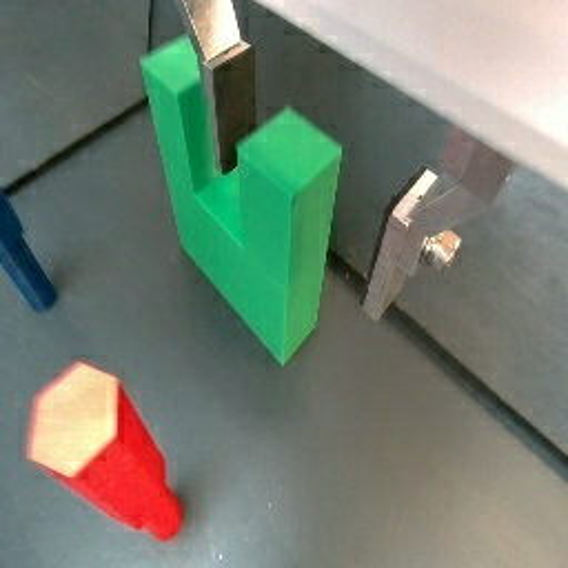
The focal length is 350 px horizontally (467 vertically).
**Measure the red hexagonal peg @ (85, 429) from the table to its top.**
around 10.2 cm

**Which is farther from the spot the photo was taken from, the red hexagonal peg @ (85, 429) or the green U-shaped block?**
the green U-shaped block

